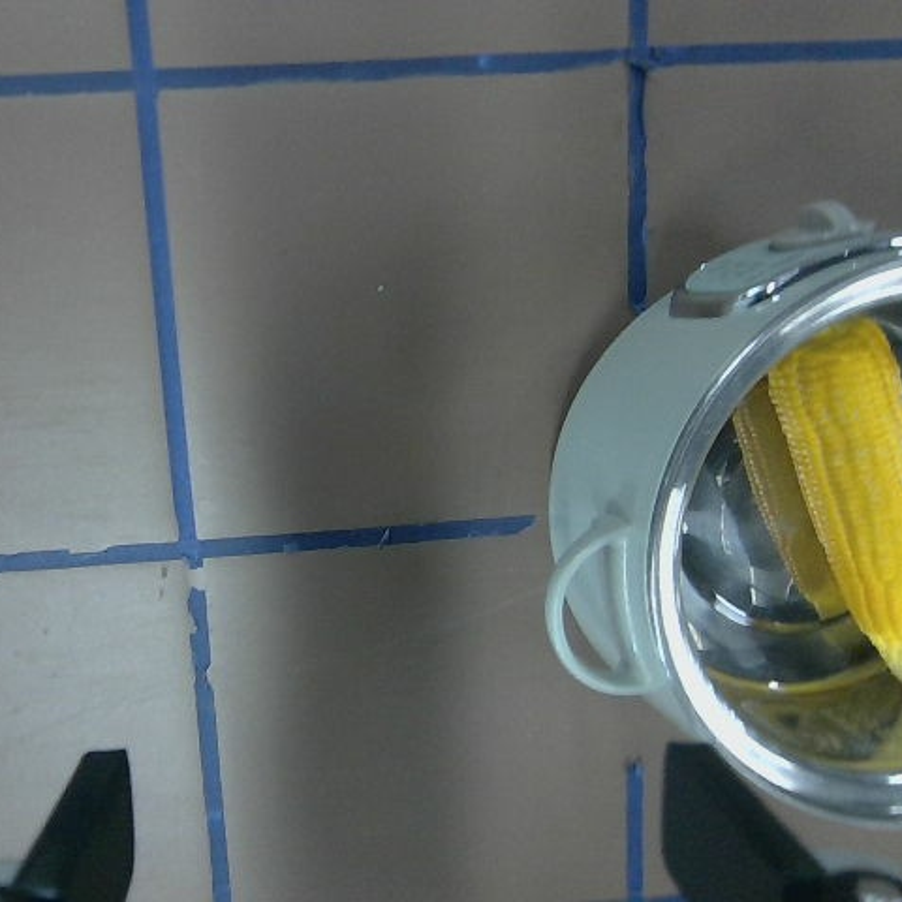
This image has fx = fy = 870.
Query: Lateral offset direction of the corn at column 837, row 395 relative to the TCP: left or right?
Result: right
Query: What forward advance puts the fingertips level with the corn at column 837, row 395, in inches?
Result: 8.5 inches
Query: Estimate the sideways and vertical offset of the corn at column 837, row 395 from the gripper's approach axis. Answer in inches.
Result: right: 8.2 inches and up: 2.4 inches
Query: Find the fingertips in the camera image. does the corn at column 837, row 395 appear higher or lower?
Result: higher
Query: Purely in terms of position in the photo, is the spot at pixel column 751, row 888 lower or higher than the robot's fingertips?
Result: lower
